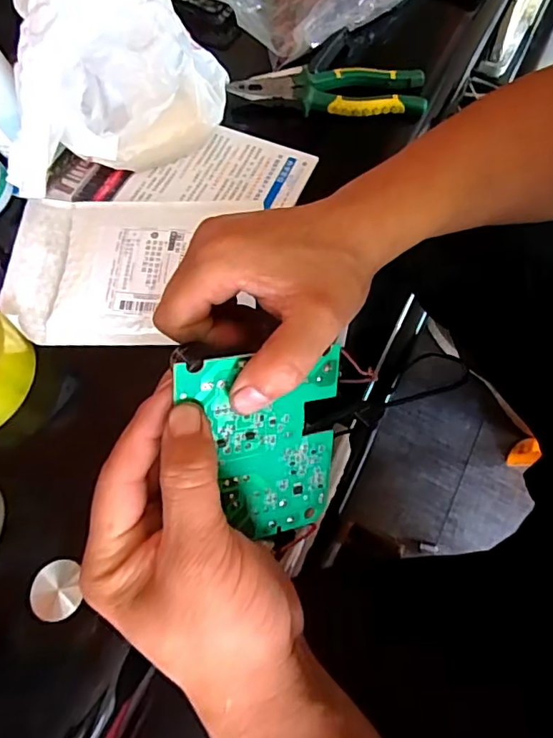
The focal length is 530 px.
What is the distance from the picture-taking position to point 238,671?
23.2 centimetres

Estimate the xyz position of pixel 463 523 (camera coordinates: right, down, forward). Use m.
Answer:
(0.262, 0.196, 0.735)

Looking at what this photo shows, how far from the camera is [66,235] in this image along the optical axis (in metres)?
0.46

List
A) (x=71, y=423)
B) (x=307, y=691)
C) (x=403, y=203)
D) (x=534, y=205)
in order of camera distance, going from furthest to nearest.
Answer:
(x=71, y=423) > (x=534, y=205) > (x=403, y=203) > (x=307, y=691)

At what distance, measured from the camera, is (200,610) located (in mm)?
225

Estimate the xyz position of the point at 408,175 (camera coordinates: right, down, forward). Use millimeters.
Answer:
(78, -114, 280)

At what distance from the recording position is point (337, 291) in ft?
0.82

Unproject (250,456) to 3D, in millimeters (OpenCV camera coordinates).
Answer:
(-10, 37, 272)

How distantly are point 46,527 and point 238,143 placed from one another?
0.38 metres

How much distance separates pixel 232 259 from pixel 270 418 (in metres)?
0.08

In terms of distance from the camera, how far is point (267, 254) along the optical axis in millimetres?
248

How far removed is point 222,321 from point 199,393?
48mm

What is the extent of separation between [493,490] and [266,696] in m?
0.59

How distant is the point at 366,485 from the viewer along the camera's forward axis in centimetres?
76.1

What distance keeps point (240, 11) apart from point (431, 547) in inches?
26.83

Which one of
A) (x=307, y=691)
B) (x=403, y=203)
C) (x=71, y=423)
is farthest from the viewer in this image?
(x=71, y=423)

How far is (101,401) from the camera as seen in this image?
0.76 metres

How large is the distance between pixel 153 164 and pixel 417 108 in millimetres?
257

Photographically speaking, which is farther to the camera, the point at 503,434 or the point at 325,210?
the point at 503,434

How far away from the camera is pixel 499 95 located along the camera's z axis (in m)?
0.30

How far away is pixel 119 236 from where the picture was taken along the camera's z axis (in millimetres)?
439

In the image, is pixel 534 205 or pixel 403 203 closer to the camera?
pixel 403 203
